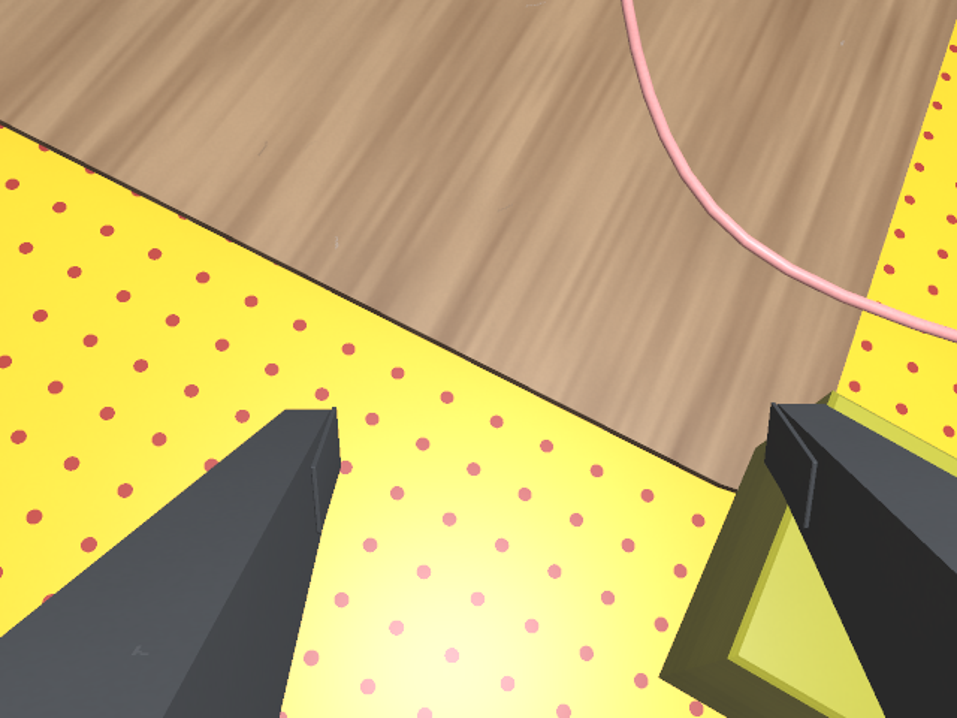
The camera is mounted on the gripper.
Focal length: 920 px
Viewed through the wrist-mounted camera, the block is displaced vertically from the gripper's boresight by 2.9cm down.
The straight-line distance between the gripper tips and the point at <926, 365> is 12.1cm.
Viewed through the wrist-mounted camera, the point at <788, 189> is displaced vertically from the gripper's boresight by 1.8cm up.
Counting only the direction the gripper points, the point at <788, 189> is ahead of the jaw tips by 10.2cm.
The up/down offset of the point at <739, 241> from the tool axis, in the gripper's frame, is 0.8cm up.
